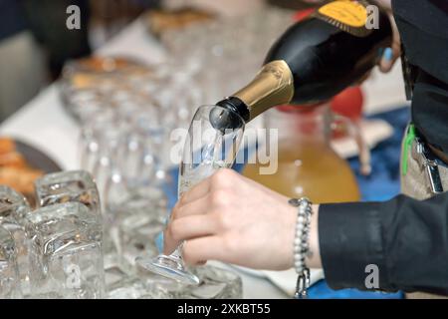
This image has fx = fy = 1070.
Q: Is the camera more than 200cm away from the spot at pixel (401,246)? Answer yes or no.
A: no
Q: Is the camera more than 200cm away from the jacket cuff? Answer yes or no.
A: no
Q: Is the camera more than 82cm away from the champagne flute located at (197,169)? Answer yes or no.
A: yes
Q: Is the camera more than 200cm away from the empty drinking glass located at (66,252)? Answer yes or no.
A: no
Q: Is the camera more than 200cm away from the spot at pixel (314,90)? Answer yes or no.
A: no
